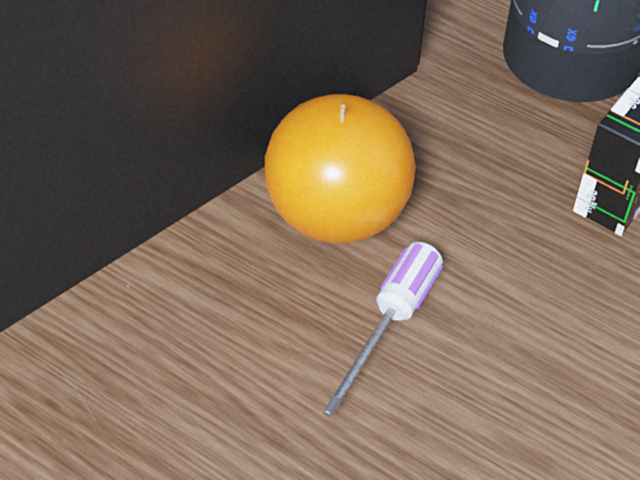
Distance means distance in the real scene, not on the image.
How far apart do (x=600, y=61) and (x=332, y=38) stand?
0.545 ft

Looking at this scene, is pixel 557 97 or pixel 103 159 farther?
pixel 557 97

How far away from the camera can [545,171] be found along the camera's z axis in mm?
713

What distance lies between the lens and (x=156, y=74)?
1.946 feet

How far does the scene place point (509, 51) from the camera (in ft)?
2.497

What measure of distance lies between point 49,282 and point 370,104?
0.193 m

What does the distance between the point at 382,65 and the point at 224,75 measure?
13.4 cm

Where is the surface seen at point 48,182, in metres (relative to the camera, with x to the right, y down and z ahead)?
(-0.131, -0.028, 0.587)

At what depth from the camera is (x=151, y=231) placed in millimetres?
672

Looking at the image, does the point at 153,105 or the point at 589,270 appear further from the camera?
the point at 589,270

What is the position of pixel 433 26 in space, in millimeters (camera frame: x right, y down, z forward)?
(74, -139, 791)

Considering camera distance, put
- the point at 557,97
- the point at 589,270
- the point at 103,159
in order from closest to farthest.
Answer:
1. the point at 103,159
2. the point at 589,270
3. the point at 557,97

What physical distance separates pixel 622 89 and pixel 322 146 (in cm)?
23.1

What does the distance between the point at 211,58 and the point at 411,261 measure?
5.83 inches

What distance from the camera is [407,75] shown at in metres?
0.759

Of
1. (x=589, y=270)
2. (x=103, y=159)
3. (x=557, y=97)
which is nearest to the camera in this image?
(x=103, y=159)

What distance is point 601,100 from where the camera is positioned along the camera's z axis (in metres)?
0.751

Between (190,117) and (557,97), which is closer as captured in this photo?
(190,117)

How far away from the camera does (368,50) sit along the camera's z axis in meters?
0.711

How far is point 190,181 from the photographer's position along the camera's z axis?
0.668m

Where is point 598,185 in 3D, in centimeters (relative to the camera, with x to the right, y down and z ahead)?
(15.3, -3.0, 66.8)

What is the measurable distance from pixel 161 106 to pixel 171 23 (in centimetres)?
5.0

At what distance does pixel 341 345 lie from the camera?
633mm
